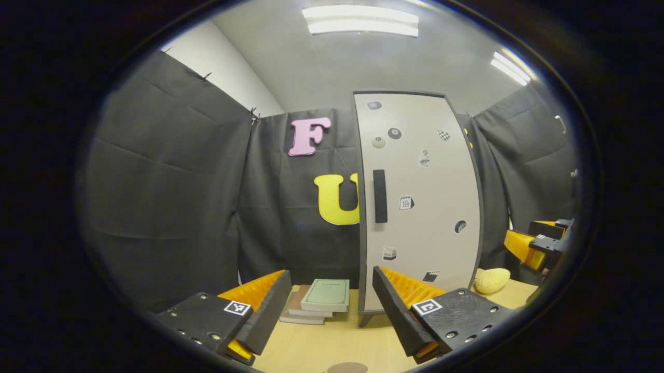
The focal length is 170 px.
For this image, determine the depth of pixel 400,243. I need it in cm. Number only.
41.8

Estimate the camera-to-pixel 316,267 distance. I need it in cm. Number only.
87.2

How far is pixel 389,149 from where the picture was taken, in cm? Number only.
47.4

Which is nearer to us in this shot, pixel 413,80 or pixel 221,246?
pixel 221,246

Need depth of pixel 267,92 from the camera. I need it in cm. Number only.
204.0

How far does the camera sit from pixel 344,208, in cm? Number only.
93.0

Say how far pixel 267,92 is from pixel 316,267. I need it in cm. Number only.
266.5

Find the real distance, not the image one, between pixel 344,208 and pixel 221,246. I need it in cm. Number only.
78.2

